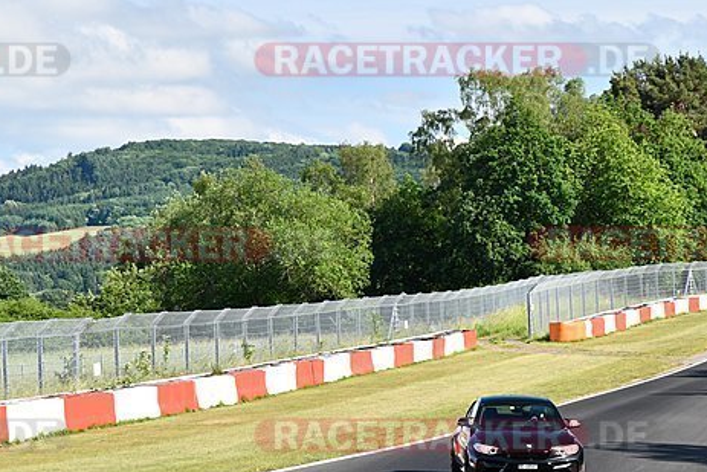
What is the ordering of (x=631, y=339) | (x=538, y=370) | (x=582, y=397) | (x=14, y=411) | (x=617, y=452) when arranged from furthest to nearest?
(x=631, y=339) → (x=538, y=370) → (x=582, y=397) → (x=14, y=411) → (x=617, y=452)

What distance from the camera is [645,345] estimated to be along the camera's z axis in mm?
48846

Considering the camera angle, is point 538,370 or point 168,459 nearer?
point 168,459

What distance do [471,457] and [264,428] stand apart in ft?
30.2

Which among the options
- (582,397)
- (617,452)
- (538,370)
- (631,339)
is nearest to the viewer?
(617,452)

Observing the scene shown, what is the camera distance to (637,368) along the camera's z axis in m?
40.4

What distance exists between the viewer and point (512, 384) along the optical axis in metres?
37.5

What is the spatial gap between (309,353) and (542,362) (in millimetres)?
7357

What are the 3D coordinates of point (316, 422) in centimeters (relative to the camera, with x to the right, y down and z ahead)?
(-75, 383, 2952)

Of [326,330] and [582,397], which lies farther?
[326,330]

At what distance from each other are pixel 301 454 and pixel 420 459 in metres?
2.15

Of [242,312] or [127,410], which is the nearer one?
[127,410]

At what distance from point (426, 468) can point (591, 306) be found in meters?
38.5

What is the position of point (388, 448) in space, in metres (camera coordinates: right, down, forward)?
(0.61, 3.68, 24.80)

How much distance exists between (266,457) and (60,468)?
10.7 feet

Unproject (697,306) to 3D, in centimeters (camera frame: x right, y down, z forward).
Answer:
(1582, 323, 6527)

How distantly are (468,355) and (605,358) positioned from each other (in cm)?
549

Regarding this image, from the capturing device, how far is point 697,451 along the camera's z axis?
23615 millimetres

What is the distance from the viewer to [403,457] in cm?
2344

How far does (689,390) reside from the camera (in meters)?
33.8

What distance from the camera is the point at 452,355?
48841mm

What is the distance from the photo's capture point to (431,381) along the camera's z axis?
3974 centimetres

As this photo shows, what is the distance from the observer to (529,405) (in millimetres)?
21164
